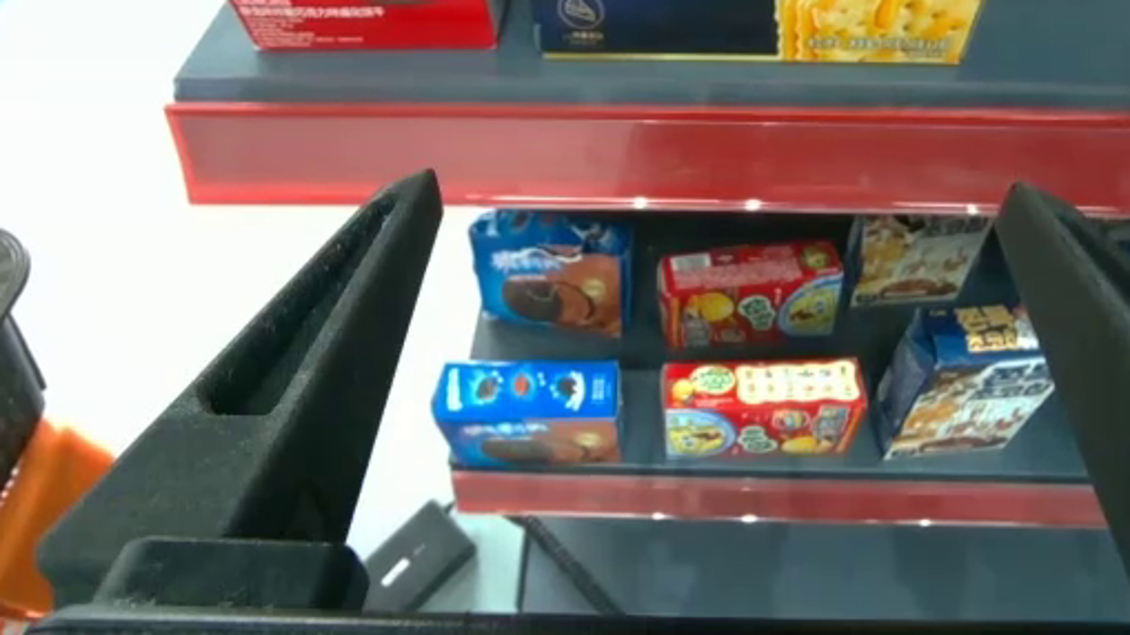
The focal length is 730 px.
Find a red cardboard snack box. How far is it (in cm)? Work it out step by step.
Location: (751, 291)
Edges: (659, 300), (841, 287)
Apparent span = sqrt((841 - 659)^2 + (300 - 287)^2) = 182 px
True span: about 13.8 cm
Depth = focal length * true span / apparent span = 730 * 13.8 / 182 = 55.4 cm
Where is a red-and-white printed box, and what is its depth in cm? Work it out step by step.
Location: (762, 409)
Edges: (665, 411), (867, 404)
Apparent span = sqrt((867 - 665)^2 + (411 - 404)^2) = 202 px
True span: about 13.7 cm
Depth = focal length * true span / apparent span = 730 * 13.7 / 202 = 49.5 cm
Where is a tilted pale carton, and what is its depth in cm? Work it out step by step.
Location: (922, 258)
Edges: (846, 261), (973, 261)
Apparent span = 973 - 846 = 127 px
True span: about 10.3 cm
Depth = focal length * true span / apparent span = 730 * 10.3 / 127 = 59.2 cm
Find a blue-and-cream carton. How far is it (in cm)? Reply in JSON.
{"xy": [966, 385], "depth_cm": 46.1}
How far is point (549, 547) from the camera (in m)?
0.81
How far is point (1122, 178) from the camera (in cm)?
24.9
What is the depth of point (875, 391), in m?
0.57
